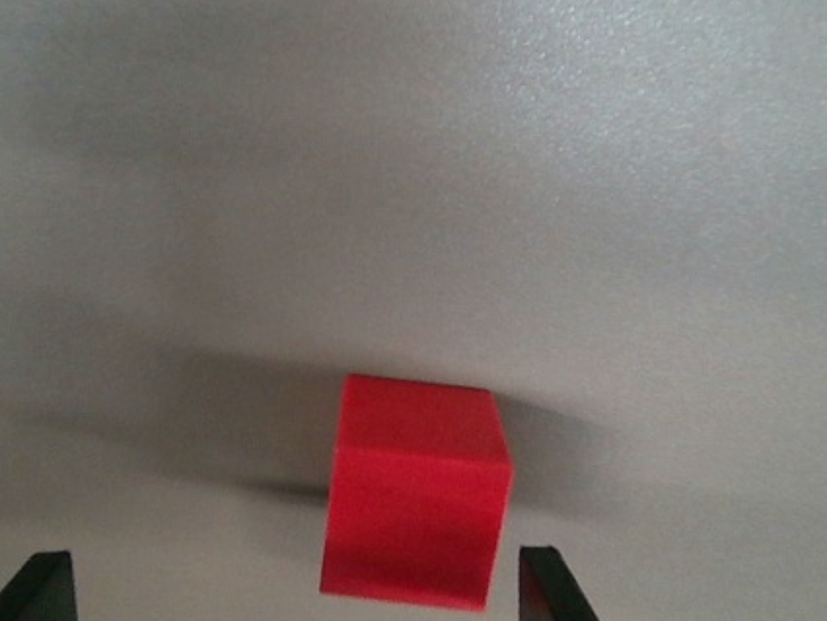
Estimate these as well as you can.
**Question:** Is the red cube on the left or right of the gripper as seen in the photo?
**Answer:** Right

